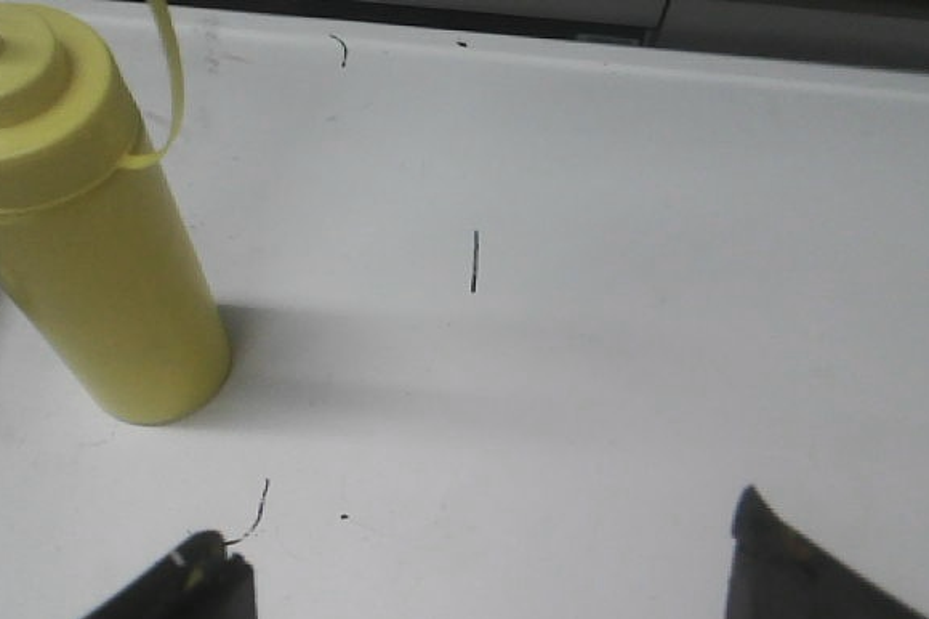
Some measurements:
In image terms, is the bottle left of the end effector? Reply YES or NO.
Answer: YES.
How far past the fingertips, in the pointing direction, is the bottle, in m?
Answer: The remaining forward travel before the fingers are even with the bottle is 0.130 metres.
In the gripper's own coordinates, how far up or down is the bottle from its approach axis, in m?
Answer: In gripper coordinates, the vertical delta from the gripper's pointing axis to the bottle is 0.029 metres up.
